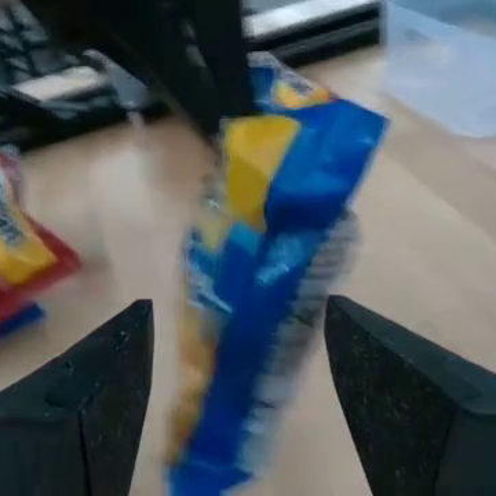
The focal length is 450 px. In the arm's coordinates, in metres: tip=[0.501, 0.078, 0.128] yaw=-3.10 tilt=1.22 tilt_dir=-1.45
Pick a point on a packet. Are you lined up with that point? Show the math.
Packet: at (269, 248)
Going straight down, the gripper lands at: (240, 322)
Gap right in the image ≈ 0.009 m
Gap up in the image ≈ 0.002 m
Image right, in the arm's axes = (cos(yaw), sin(yaw)) = (cos(-3.10), sin(-3.10)) = (-0.999, -0.042)
Image up, in the arm's axes = (-sin(yaw), cos(yaw)) = (0.042, -0.999)
Move = gap right × image right + gap up × image up = 0.009 × (-0.999, -0.042) + 0.002 × (0.042, -0.999) = (-0.009, -0.002) m
Target = tip + move = (0.501, 0.078) + (-0.009, -0.002) = (0.492, 0.076) m
Length of the move = √((-0.009)² + (-0.002)²) = 0.009 m
Lined up (within 0.02 m)? 0.009 < 0.02, so yes
